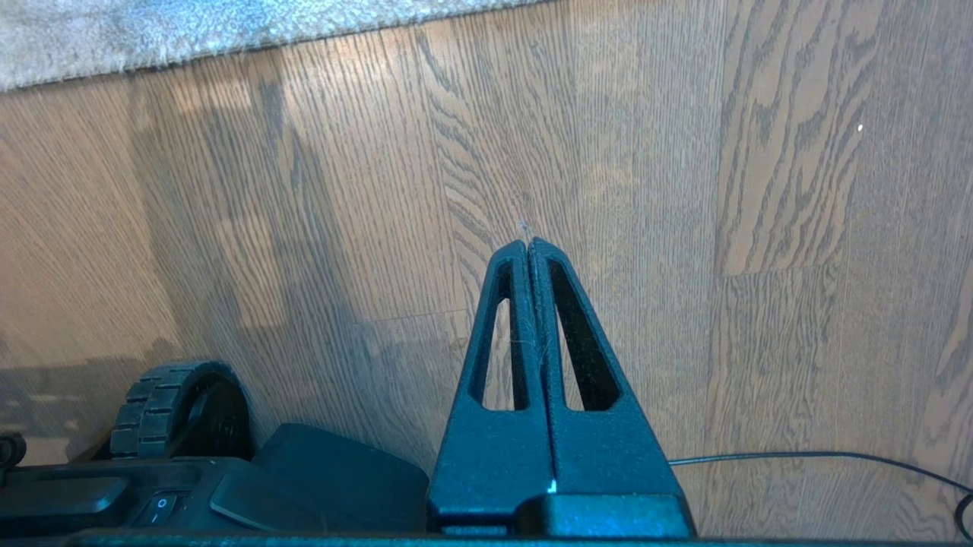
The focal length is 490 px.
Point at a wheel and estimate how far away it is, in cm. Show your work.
Pixel: (184, 416)
Edges: (119, 410), (246, 408)
Size in the image = √((246 − 119)² + (410 − 408)²) = 127 px
Real size ≈ 12.1 cm
Distance from the camera = focal length × real size ÷ size in the image = 490 × 12.1 ÷ 127 = 46.7 cm
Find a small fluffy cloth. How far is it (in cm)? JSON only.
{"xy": [69, 39], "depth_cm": 38.6}
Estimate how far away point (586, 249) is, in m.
0.476
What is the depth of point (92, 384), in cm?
55.4
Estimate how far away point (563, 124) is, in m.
0.427
